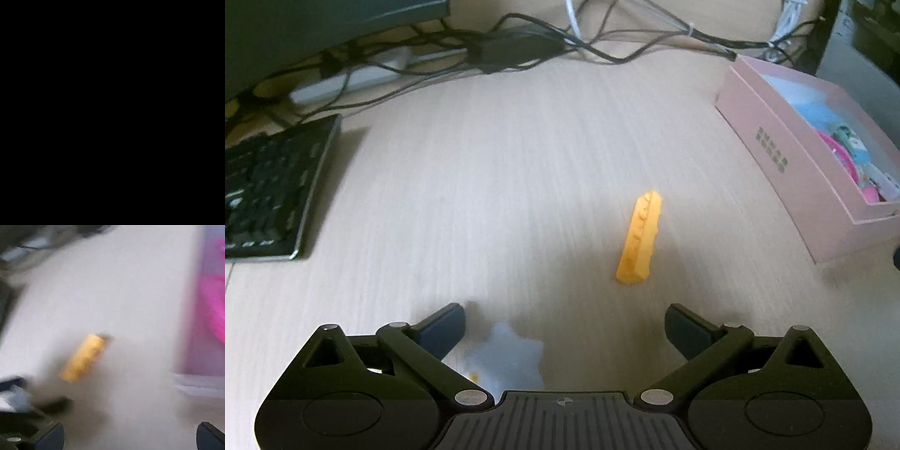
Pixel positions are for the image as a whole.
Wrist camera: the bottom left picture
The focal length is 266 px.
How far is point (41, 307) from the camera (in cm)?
40.0
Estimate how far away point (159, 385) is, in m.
0.238
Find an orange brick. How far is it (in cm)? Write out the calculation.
Pixel: (85, 357)
Opposite edges: (66, 381), (101, 336)
Apparent size = √((101 - 66)² + (381 - 336)²) = 57 px
Physical size ≈ 6.5 cm
Depth = focal length × physical size / apparent size = 266 × 6.5 / 57 = 30.3 cm
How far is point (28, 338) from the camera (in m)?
0.383
